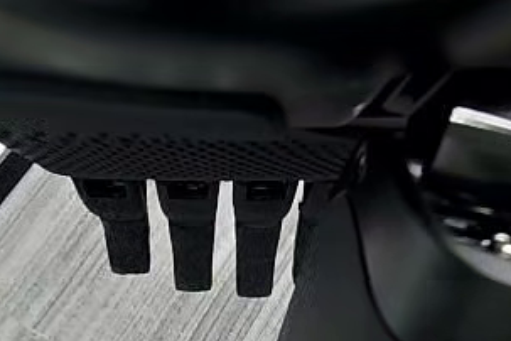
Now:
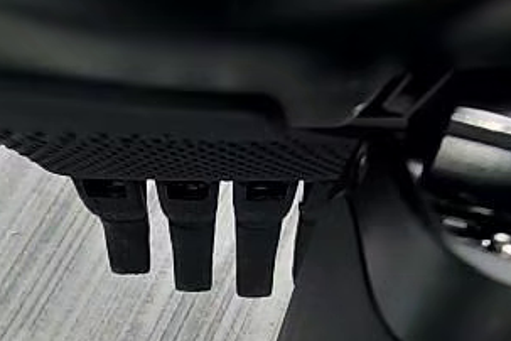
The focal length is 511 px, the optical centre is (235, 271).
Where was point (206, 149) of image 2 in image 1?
on the gripper
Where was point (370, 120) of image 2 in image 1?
on the gripper
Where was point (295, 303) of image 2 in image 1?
on the gripper
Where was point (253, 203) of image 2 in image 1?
on the gripper
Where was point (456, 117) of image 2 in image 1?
on the gripper
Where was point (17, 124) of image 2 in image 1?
on the gripper
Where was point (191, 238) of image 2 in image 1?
on the gripper
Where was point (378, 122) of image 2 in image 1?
on the gripper
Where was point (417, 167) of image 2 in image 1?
on the gripper
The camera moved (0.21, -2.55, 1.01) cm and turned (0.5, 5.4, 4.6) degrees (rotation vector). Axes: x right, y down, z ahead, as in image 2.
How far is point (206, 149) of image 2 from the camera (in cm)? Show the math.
Same point in image 1: it moves with the camera, so can't triangulate
Estimated depth ≈ 8.1 cm
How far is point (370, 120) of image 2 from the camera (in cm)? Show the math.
Same point in image 1: it moves with the camera, so can't triangulate
Estimated depth ≈ 6.6 cm
